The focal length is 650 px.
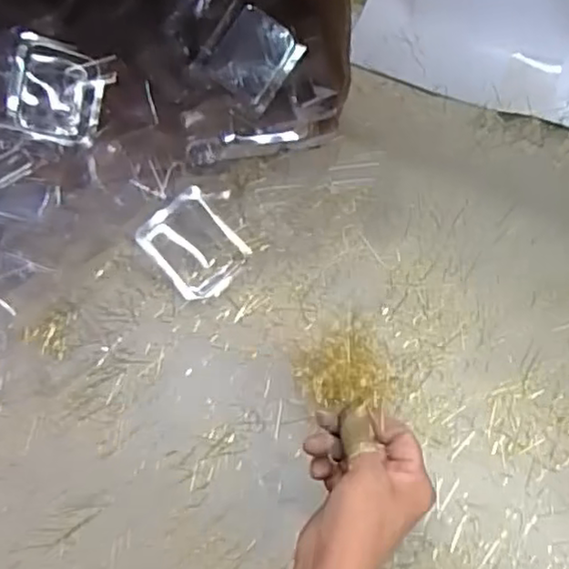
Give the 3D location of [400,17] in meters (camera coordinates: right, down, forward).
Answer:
(0.137, -0.313, 0.731)

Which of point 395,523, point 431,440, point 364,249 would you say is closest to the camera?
point 395,523

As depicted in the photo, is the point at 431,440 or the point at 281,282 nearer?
the point at 431,440

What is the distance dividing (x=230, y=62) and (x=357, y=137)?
0.176 m

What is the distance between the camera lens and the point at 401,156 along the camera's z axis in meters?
0.679

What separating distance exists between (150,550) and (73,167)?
352 mm

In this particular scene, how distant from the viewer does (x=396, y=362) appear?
584 mm

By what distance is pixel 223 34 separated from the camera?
1.927ft

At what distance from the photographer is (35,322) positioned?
2.123ft

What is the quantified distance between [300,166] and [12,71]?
284mm

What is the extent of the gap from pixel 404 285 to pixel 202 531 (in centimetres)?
27.1

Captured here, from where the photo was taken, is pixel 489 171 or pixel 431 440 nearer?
pixel 431 440

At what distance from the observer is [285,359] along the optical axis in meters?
0.597

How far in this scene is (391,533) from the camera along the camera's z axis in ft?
1.313

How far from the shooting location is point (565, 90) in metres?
0.656

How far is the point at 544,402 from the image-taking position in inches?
21.66

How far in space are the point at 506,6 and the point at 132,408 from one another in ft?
1.841

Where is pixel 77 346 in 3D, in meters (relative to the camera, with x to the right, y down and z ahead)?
(-0.184, 0.054, 0.633)

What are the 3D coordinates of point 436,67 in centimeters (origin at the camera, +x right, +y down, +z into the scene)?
(17.4, -24.7, 70.8)

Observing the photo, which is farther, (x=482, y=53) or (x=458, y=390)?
(x=482, y=53)

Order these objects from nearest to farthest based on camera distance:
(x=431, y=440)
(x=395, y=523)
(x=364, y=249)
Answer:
(x=395, y=523) < (x=431, y=440) < (x=364, y=249)

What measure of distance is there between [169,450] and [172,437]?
11 millimetres

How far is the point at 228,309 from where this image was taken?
629mm
